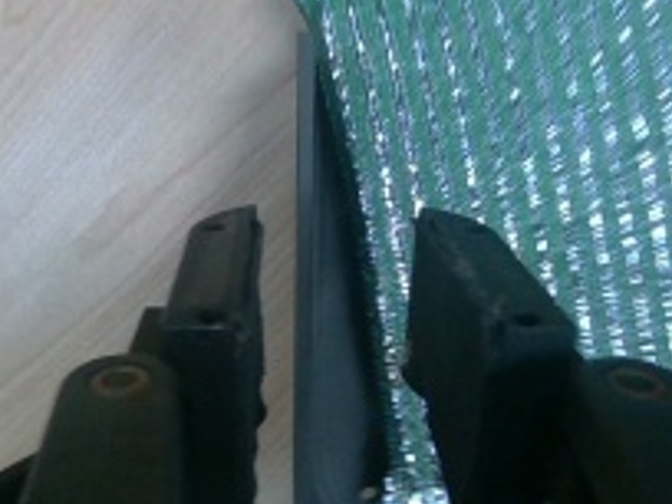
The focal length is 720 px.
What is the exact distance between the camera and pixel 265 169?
0.176m

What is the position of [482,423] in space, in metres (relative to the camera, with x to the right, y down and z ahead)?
(0.016, 0.018, 0.079)

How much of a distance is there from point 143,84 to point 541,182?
98 mm

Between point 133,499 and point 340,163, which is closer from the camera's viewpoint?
point 133,499

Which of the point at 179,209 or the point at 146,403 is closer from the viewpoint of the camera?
the point at 146,403

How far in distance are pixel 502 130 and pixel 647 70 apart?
0.034 m

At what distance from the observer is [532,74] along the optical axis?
163 millimetres

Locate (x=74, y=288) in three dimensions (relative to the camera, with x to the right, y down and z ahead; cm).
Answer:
(-6.8, 0.9, 17.9)

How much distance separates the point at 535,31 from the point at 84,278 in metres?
0.123

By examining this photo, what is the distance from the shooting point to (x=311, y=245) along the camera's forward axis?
6.79 inches

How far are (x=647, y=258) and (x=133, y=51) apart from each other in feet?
0.429

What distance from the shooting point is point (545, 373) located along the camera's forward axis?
7.7 cm

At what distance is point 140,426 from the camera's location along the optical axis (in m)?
0.066

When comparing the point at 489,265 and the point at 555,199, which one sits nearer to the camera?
the point at 489,265

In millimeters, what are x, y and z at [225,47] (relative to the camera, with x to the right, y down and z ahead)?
(-27, -50, 174)

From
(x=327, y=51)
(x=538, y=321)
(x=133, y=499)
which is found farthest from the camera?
(x=327, y=51)

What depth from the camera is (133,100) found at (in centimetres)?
17.6

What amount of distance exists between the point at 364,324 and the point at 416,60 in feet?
0.207

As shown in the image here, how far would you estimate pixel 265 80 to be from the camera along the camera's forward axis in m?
0.175

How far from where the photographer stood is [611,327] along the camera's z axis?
6.59 inches

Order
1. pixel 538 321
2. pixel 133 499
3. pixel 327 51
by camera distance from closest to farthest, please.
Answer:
pixel 133 499, pixel 538 321, pixel 327 51

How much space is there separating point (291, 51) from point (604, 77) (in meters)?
0.072

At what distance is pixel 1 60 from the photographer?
0.176 meters
